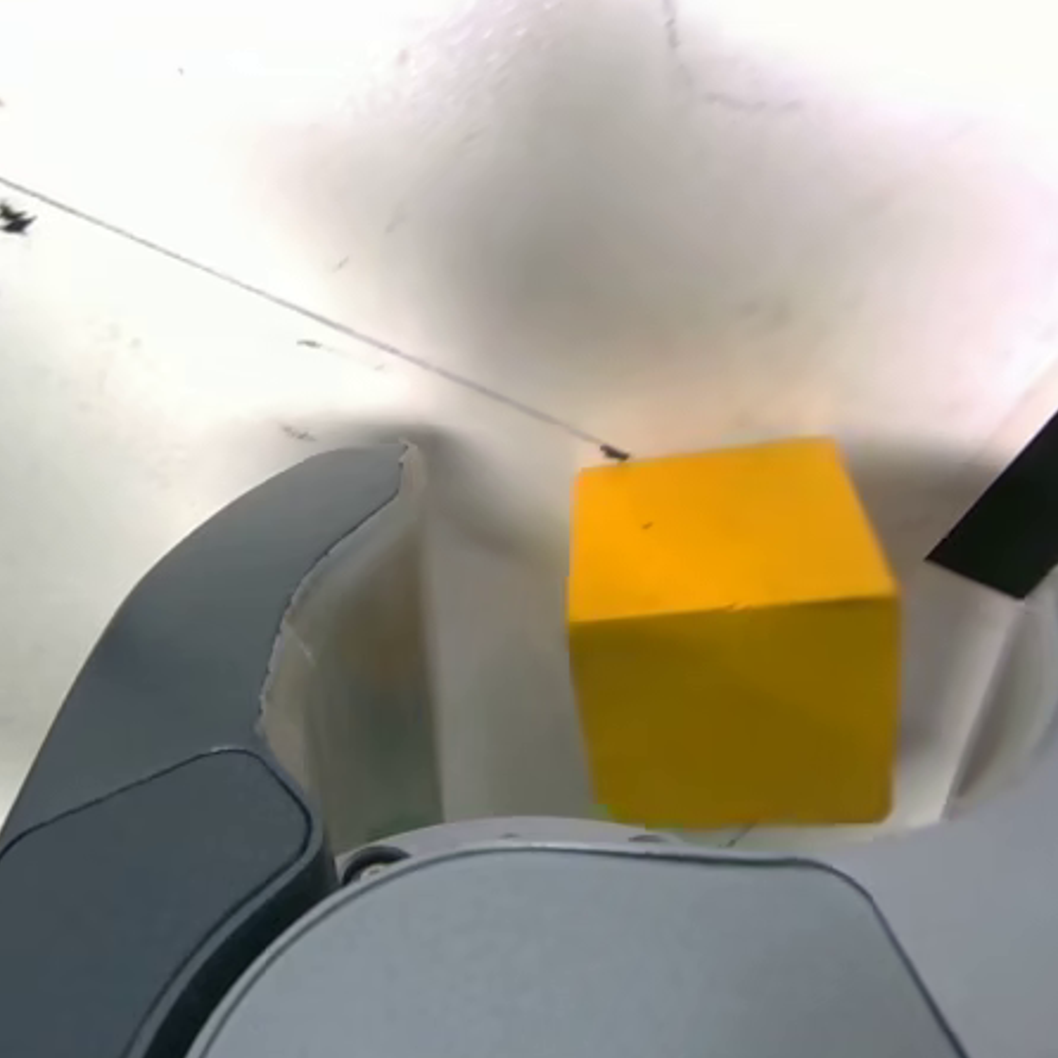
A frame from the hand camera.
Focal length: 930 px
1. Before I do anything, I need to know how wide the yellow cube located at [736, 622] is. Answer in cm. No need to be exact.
Just about 4cm.
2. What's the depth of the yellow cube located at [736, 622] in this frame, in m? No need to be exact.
0.11m from the camera.
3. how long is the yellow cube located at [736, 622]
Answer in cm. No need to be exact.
It comes to about 5cm.
